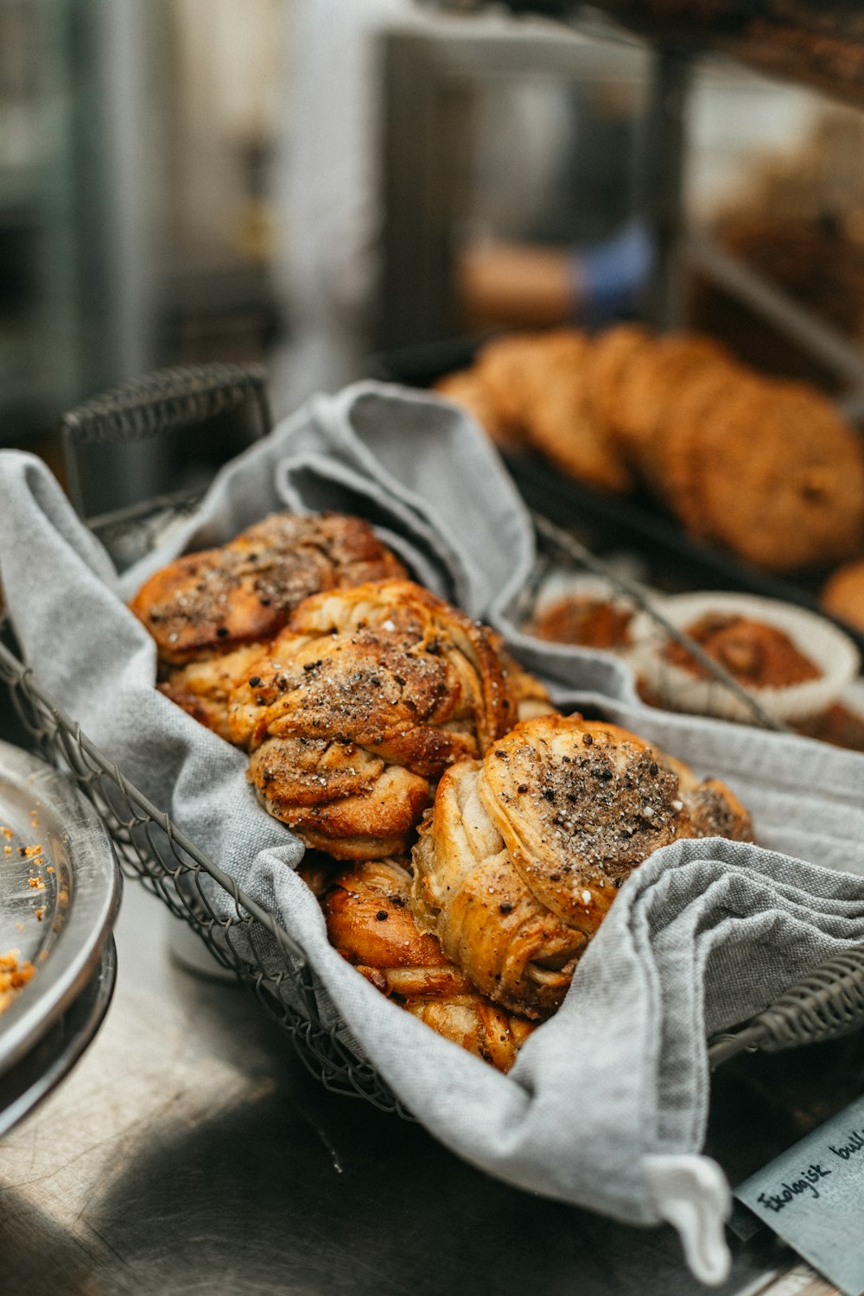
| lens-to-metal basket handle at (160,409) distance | 932 millimetres |
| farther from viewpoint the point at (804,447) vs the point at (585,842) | The point at (804,447) |
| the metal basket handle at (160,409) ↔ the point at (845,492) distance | 503 millimetres |
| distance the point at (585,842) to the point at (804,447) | 566 millimetres |
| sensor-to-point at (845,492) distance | 1207 millimetres |
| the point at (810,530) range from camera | 1195 millimetres |
